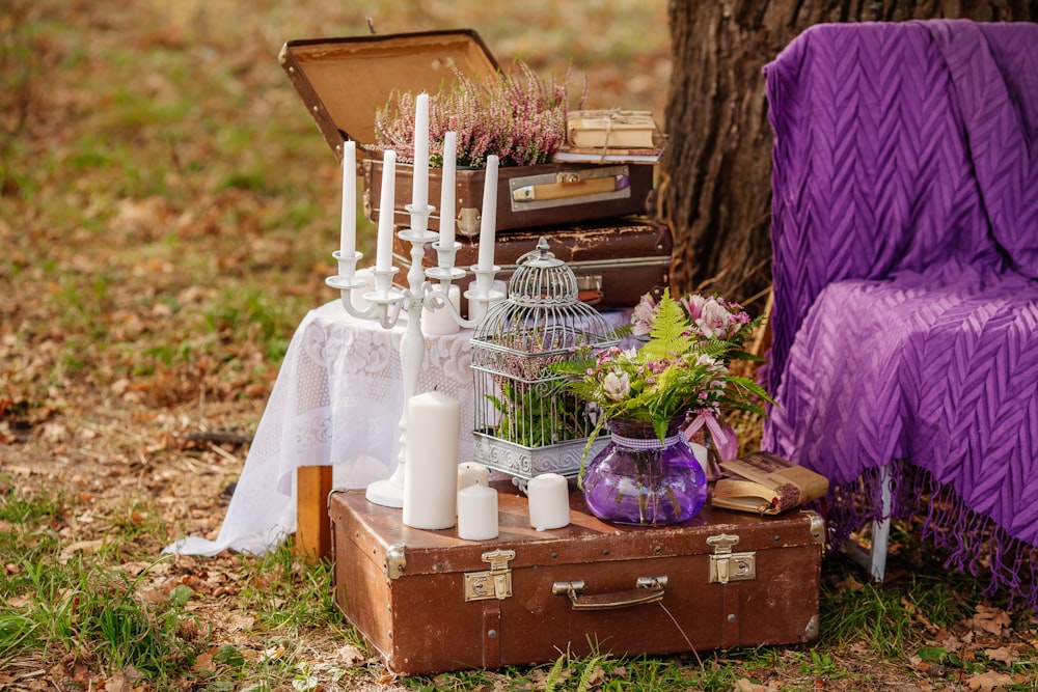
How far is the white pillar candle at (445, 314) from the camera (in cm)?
623.4
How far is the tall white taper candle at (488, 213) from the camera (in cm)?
580.9
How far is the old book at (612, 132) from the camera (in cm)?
670.7
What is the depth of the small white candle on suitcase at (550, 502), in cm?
556.6
